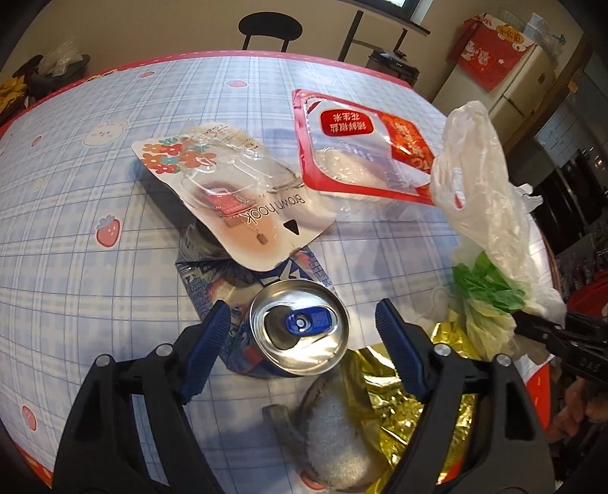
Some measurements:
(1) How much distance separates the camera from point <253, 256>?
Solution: about 0.120 m
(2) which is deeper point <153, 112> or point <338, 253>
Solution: point <153, 112>
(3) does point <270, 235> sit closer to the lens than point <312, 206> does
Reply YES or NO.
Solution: YES
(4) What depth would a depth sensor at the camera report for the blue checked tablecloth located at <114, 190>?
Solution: about 0.145 m
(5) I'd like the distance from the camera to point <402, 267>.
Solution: about 0.175 m
